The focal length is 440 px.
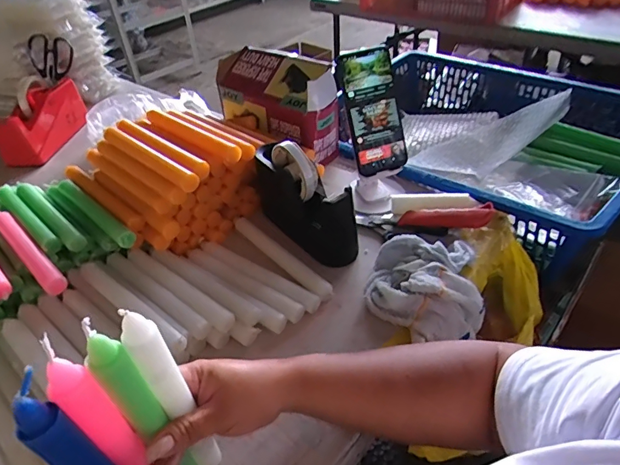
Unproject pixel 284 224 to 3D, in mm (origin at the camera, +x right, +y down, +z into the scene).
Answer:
(-37, -11, 629)

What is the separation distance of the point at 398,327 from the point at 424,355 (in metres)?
0.089

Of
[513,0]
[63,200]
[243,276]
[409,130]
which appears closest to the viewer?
[243,276]

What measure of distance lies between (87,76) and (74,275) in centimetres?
68.2

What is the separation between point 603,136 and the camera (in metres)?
0.816

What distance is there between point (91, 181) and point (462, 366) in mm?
567

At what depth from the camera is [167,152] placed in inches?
22.34

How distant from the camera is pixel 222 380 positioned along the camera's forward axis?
1.109ft

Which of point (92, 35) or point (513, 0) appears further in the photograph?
point (513, 0)

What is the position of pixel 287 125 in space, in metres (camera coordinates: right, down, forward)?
(-0.037, -0.178, 0.725)

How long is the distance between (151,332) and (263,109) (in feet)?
1.813

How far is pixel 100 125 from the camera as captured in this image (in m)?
0.834

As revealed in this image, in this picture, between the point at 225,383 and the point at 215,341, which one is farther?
the point at 215,341

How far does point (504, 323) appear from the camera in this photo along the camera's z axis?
0.619 meters

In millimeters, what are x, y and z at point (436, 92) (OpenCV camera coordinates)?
(310, -344, 1073)

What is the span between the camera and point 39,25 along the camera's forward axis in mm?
1012

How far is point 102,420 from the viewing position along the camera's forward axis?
0.278m

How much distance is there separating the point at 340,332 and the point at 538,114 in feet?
1.944

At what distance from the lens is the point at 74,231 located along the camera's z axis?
0.553 meters

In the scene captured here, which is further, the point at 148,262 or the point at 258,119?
the point at 258,119

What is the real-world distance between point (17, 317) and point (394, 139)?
20.56 inches

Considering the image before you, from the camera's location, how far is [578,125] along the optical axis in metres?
0.851

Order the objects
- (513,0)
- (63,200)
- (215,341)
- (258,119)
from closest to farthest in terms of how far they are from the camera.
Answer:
(215,341), (63,200), (258,119), (513,0)
